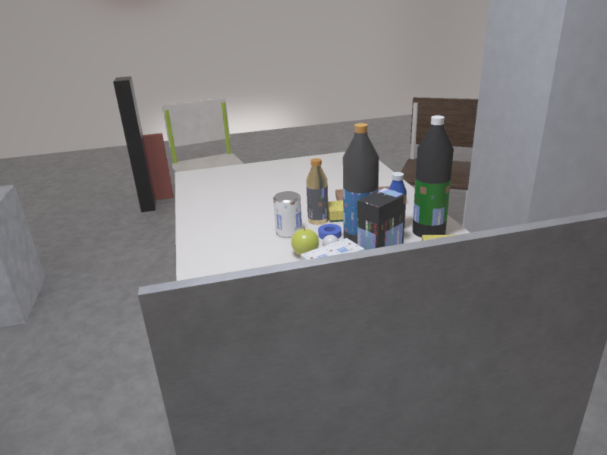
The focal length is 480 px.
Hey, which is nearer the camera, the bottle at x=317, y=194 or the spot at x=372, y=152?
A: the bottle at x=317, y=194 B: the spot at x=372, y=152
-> B: the spot at x=372, y=152
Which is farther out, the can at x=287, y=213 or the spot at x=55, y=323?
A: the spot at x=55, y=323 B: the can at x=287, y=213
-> A: the spot at x=55, y=323
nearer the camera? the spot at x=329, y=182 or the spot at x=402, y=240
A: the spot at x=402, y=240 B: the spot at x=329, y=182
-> A: the spot at x=402, y=240
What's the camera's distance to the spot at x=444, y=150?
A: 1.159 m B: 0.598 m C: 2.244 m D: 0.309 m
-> A: 1.159 m
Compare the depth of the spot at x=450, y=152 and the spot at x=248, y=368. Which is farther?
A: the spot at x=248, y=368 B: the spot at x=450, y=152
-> B: the spot at x=450, y=152
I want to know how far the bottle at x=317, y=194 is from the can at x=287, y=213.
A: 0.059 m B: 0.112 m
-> B: 0.112 m
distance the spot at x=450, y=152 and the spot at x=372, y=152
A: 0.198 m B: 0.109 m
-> A: 0.198 m
